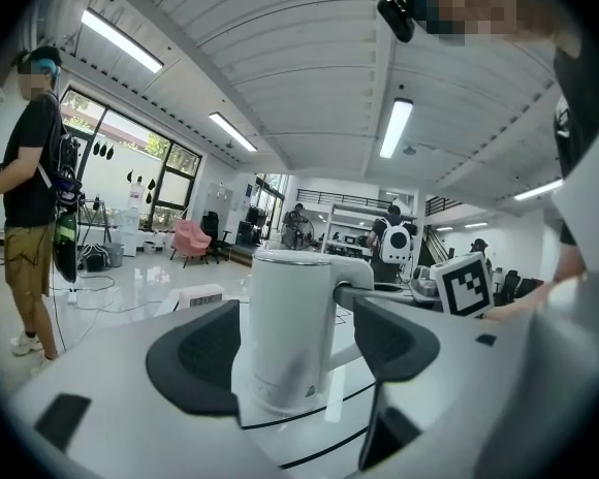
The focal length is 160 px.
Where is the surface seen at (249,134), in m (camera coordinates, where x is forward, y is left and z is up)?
(2.743, 1.047, 2.164)

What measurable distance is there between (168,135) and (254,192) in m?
2.89

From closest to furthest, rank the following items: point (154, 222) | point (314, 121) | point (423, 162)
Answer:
point (314, 121), point (423, 162), point (154, 222)

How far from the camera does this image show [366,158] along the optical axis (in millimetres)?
2579

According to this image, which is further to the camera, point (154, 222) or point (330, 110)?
point (154, 222)

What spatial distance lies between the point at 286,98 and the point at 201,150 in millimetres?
2747

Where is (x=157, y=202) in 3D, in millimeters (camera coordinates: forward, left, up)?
(2719, 3192, 769)

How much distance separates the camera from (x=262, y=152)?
11.411 feet

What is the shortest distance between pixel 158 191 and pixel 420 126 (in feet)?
16.53

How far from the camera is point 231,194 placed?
158.12 inches

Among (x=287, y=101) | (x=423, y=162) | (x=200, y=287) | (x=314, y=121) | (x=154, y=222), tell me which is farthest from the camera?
(x=154, y=222)

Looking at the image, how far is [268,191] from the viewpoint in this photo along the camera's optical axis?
4.74 metres

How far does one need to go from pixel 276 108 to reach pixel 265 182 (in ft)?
9.18

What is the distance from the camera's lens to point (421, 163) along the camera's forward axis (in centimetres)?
240.3

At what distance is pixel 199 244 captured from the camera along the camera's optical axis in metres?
2.77

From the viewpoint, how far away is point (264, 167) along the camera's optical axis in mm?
4059

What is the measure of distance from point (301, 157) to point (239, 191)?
2159 mm

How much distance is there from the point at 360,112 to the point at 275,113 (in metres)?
1.31

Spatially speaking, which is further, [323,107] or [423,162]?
[423,162]

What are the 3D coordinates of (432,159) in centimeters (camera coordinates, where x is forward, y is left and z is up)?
(215.6, -248.4, 145.0)

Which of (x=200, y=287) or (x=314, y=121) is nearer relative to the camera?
(x=200, y=287)

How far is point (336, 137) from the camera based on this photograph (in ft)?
7.86

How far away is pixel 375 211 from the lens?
3.03m
